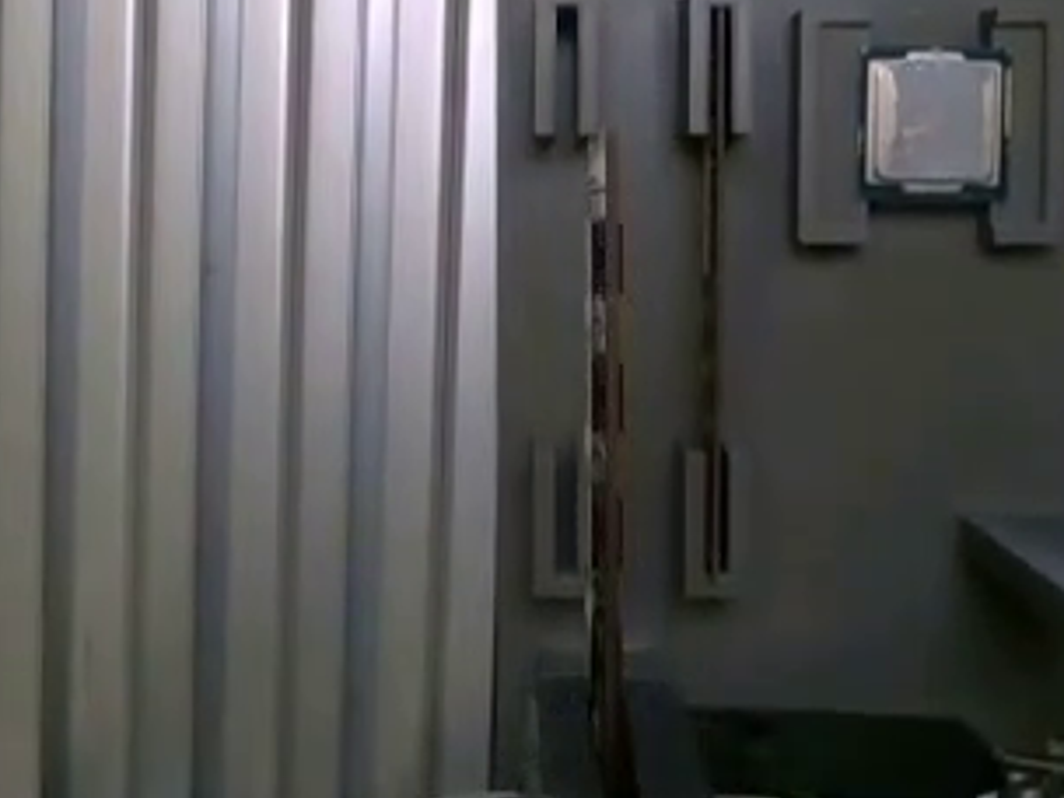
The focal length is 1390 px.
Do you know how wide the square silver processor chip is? 1.4 inches
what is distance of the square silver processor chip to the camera 13.0 inches
